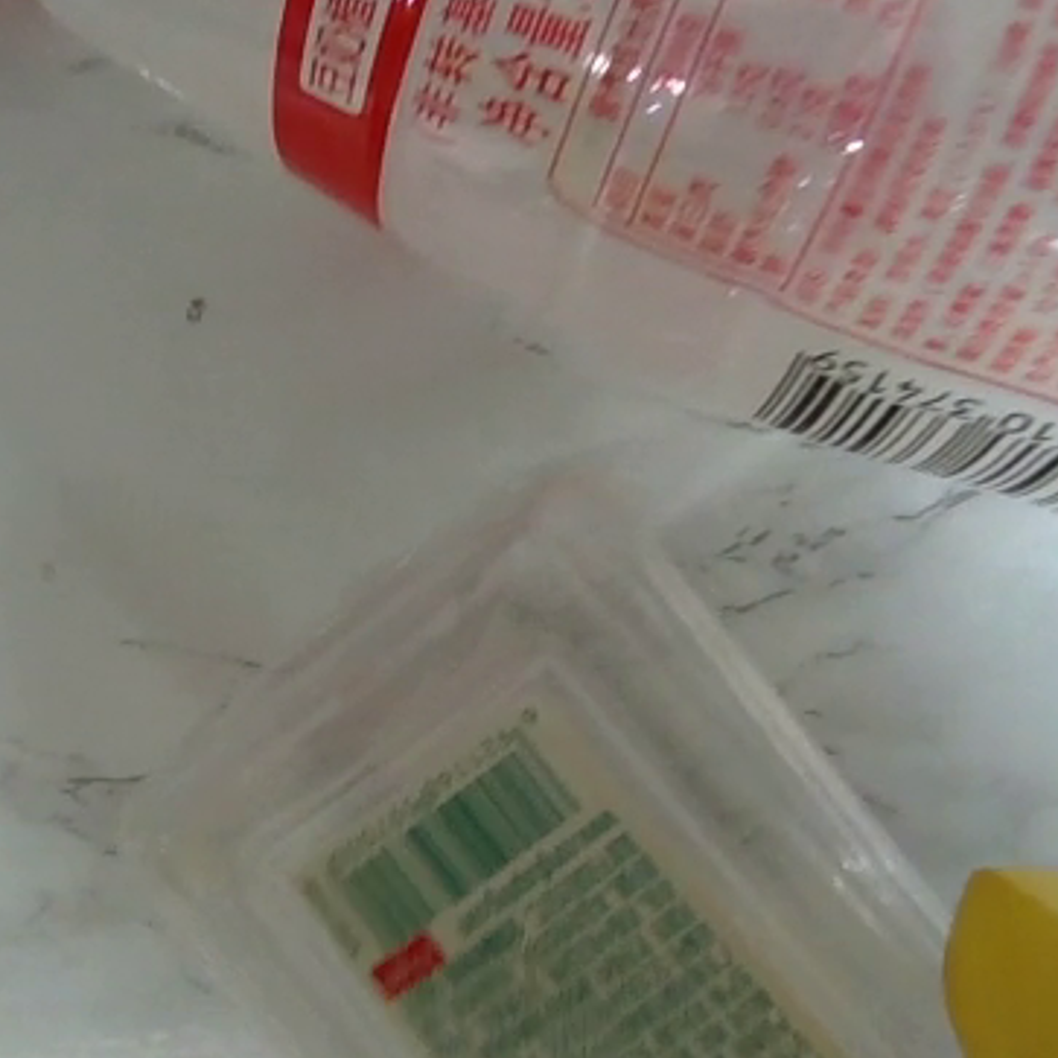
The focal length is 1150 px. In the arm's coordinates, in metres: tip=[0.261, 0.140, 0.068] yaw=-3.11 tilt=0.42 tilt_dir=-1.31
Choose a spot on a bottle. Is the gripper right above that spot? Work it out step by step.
Bottle: pixel (867, 141)
Spot straight below the gripper: (436, 750)
Offset right in the image: about 0.037 m
Offset up in the image: about 0.063 m
Image right, in the arm's axes = (cos(yaw), sin(yaw)) = (cos(-3.11), sin(-3.11)) = (-1.000, -0.032)
Image up, in the arm's axes = (-sin(yaw), cos(yaw)) = (0.032, -1.000)
Move = offset right * image right + offset up * image up = 0.037 * (-1.000, -0.032) + 0.063 * (0.032, -1.000) = (-0.035, -0.064) m
New position = tip + move = (0.261, 0.140) + (-0.035, -0.064) = (0.226, 0.076) m
Distance to move = sqrt((-0.035)^2 + (-0.064)^2) = 0.073 m
Lined up (within 0.02 m)? 0.073 >= 0.02, so no
